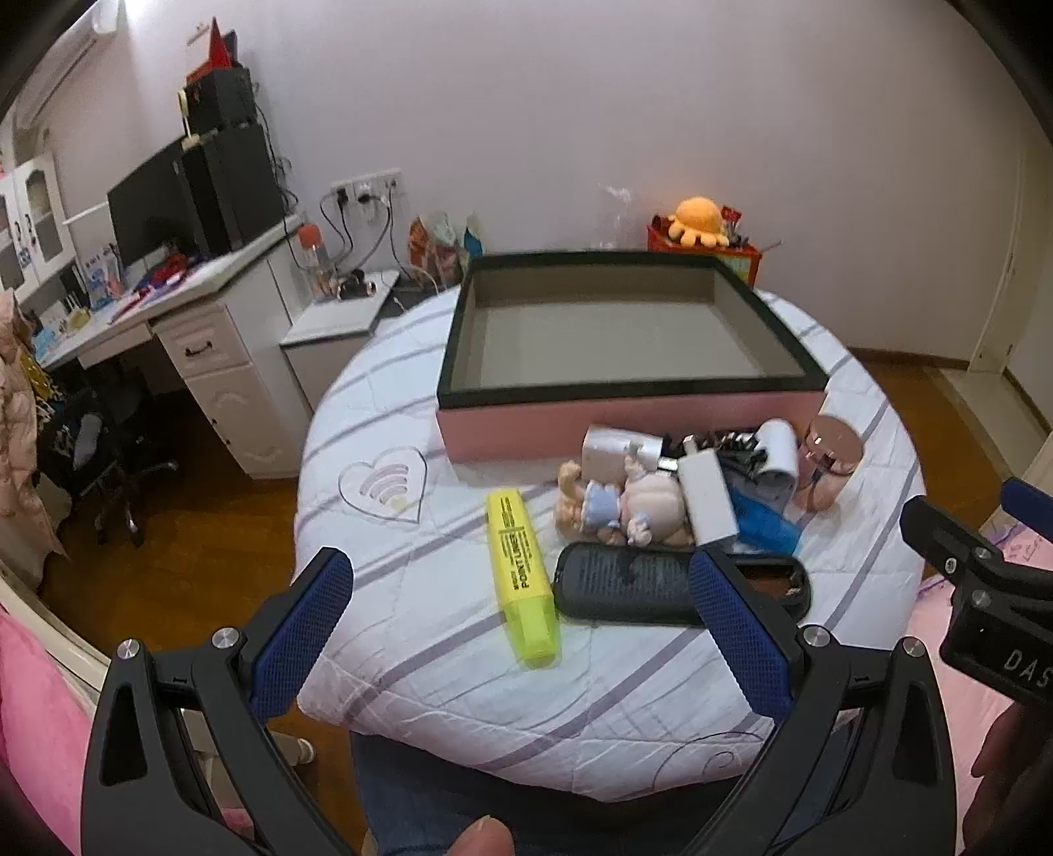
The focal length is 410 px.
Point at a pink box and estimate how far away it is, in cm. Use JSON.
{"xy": [561, 343], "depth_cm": 37.3}
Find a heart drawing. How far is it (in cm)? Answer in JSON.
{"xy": [385, 488], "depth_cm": 26.5}
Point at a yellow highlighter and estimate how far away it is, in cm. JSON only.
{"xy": [524, 592], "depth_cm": 19.5}
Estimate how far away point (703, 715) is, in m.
0.147
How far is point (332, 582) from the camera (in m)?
0.094
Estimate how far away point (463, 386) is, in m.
0.325
